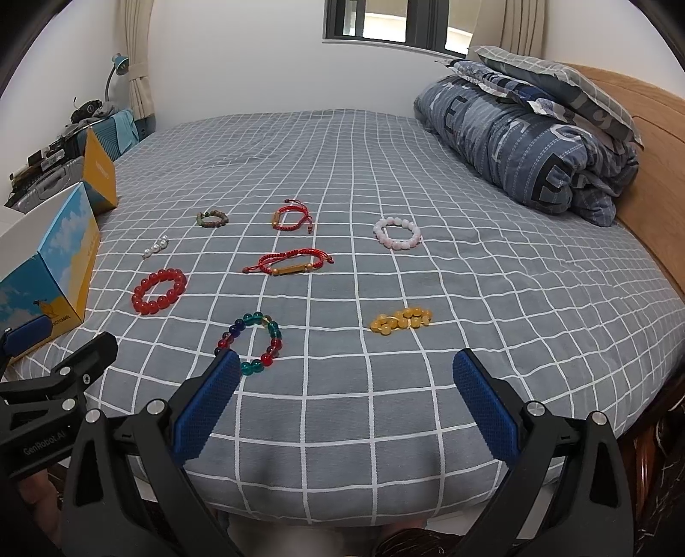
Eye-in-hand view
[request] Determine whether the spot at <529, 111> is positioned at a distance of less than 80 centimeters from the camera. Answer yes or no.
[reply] Yes
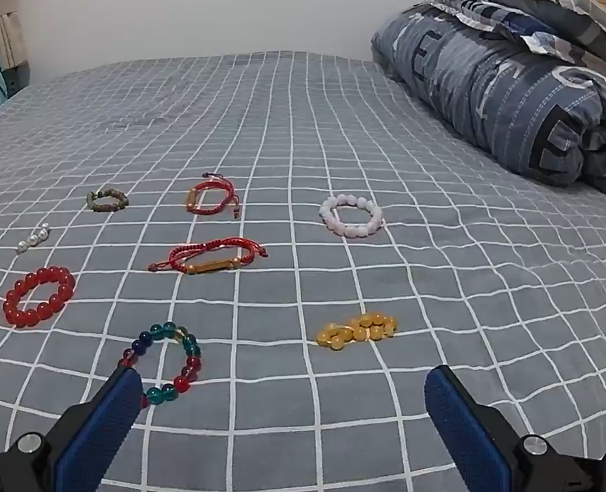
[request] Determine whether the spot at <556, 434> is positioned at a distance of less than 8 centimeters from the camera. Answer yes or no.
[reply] No
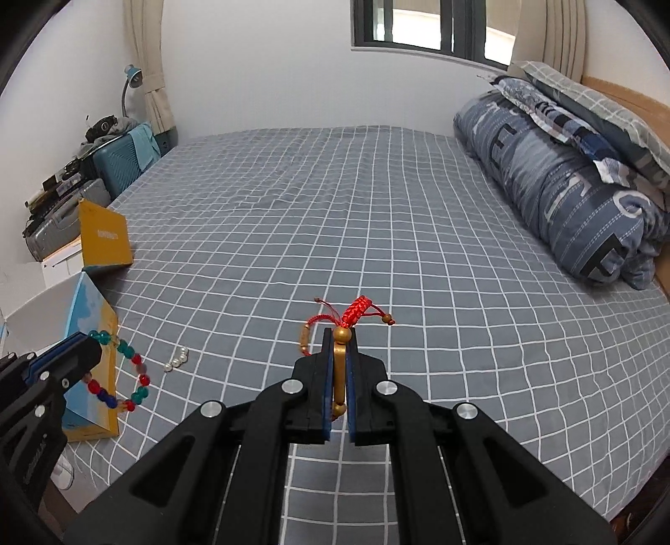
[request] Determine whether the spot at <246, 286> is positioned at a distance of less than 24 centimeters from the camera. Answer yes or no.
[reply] No
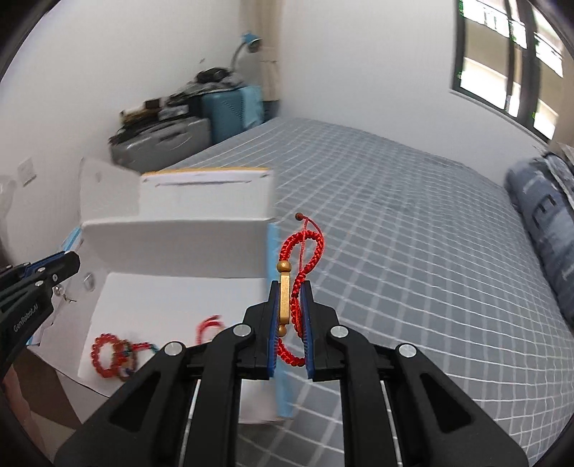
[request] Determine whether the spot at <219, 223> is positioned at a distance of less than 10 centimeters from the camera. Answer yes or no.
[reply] No
